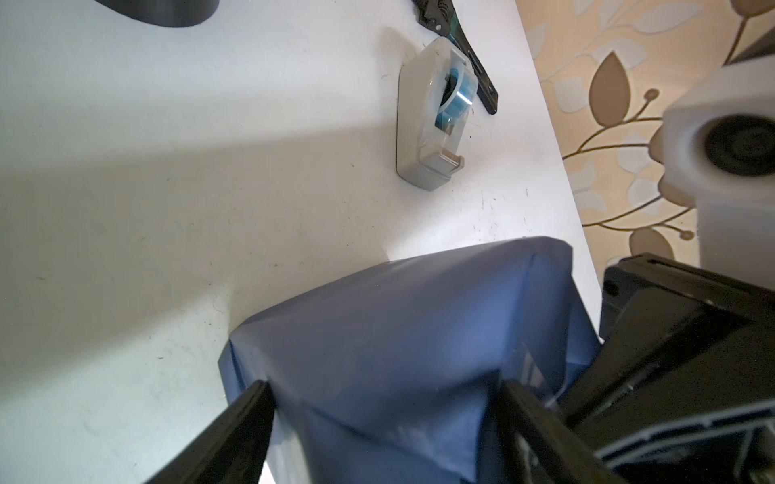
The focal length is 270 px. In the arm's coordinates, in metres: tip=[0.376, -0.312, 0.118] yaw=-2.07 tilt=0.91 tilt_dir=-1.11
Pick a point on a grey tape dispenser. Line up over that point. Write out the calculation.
Grey tape dispenser: at (432, 113)
Where the gripper would land: (384, 397)
Gap right in the picture ≈ 0.095 m
Gap up in the picture ≈ 0.184 m
Picture right, in the arm's axes = (cos(yaw), sin(yaw)) = (cos(-2.07), sin(-2.07)) = (-0.479, -0.878)
Picture up, in the arm's axes = (-sin(yaw), cos(yaw)) = (0.878, -0.479)
Move = gap right × picture right + gap up × picture up = 0.095 × (-0.479, -0.878) + 0.184 × (0.878, -0.479) = (0.116, -0.172) m
Target = tip + move = (0.376, -0.312) + (0.116, -0.172) = (0.492, -0.484) m
Distance to move = √(0.116² + (-0.172)²) = 0.207 m
Lined up already (within 0.02 m)? 0.207 ≥ 0.02, so no
